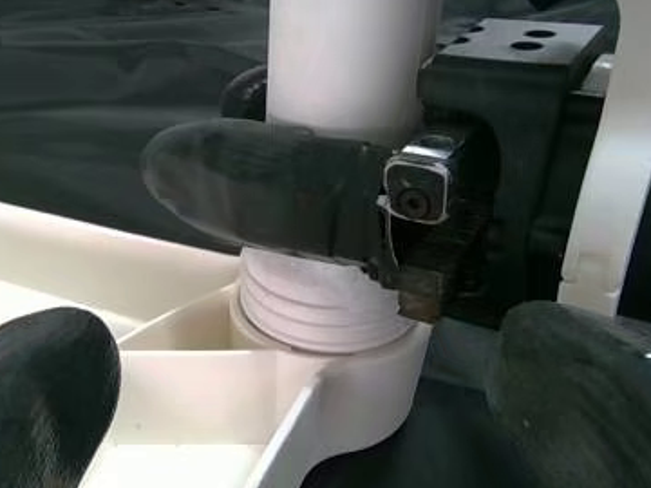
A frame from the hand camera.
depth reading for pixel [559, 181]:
12.9 centimeters
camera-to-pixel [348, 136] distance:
14.8 centimeters
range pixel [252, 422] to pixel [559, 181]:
8.8 centimeters
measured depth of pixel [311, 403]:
16.8 centimeters
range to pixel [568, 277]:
12.7 centimeters
